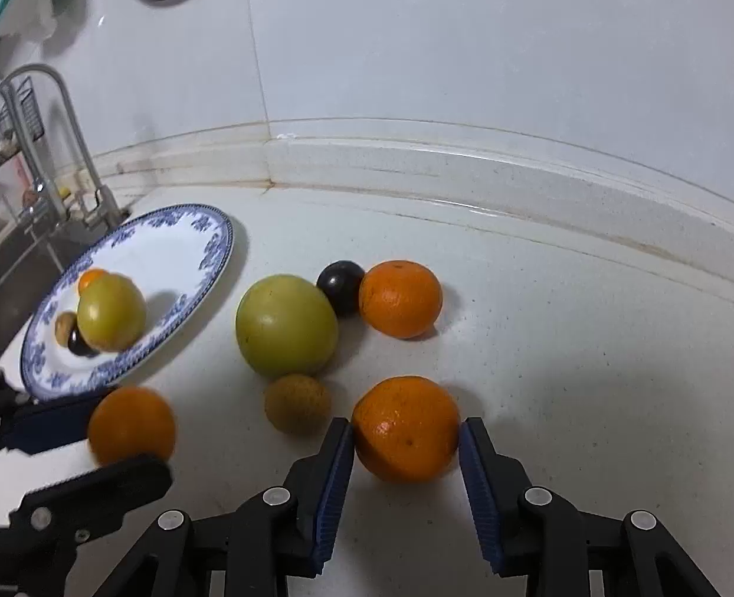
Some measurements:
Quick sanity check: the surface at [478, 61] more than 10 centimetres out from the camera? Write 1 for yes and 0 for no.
1

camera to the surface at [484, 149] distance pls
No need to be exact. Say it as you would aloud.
twenty-five centimetres

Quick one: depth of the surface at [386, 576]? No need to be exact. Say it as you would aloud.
ten centimetres

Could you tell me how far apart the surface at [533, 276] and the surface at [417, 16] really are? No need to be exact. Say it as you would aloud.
twenty centimetres

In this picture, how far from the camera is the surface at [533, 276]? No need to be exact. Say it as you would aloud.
twenty-one centimetres

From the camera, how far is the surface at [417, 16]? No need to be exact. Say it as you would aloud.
twenty centimetres

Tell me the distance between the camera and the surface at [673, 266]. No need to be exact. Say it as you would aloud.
twenty centimetres

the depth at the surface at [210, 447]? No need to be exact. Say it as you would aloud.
fifteen centimetres

